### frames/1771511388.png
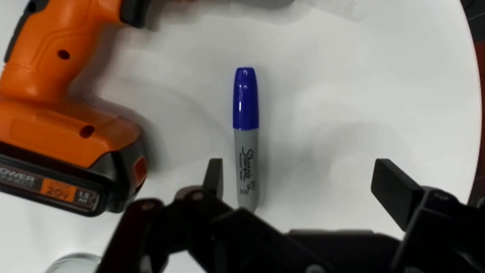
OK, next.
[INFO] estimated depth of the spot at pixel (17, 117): 17.1 centimetres.
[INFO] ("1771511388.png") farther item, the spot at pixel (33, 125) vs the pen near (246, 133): The pen near (246, 133).
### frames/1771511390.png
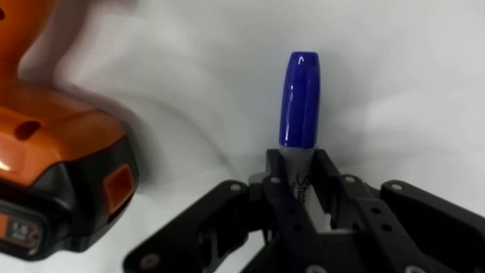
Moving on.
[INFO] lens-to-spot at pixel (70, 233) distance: 11.7 centimetres.
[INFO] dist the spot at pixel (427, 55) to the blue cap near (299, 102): 7.5 centimetres.
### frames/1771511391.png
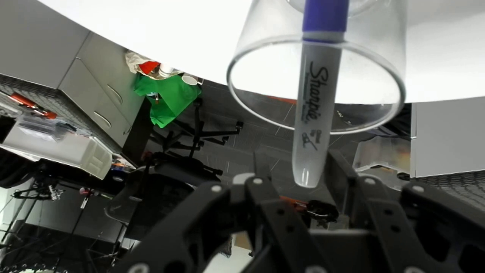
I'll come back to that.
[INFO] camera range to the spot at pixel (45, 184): 347.5 centimetres.
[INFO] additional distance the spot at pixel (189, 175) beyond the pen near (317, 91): 199.4 centimetres.
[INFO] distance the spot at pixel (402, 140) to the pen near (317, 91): 195.4 centimetres.
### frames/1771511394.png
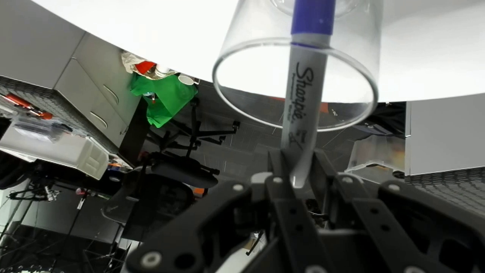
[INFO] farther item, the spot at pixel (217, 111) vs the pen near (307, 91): The spot at pixel (217, 111).
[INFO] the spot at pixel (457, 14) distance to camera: 17.2 centimetres.
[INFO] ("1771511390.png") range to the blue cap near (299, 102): 14.1 centimetres.
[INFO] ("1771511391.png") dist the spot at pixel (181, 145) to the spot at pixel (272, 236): 303.9 centimetres.
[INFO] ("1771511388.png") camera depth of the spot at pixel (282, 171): 25.5 centimetres.
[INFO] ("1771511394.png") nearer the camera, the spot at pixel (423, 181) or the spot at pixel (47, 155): The spot at pixel (423, 181).
